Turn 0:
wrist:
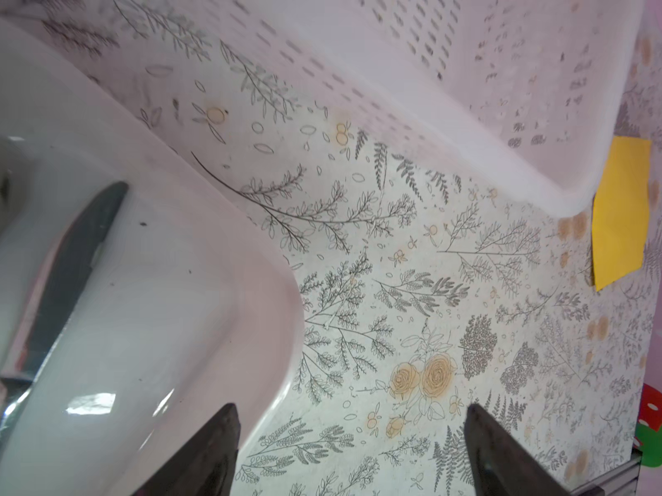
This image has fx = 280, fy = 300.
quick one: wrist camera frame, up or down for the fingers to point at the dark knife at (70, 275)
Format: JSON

{"value": "up"}

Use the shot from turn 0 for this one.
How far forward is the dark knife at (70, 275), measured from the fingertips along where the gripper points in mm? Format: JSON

{"value_mm": 52}

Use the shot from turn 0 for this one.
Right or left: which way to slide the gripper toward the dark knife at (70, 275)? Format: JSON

{"value": "left"}

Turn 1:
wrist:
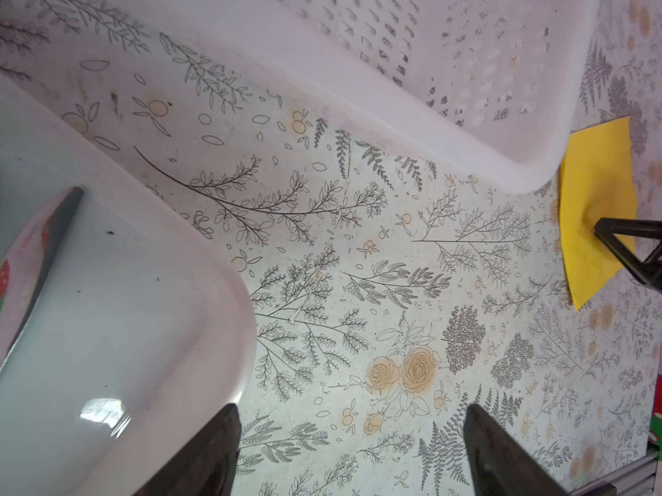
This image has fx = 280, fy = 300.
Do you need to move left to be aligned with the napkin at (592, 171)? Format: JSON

{"value": false}

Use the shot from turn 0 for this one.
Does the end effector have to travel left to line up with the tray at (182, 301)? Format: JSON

{"value": true}

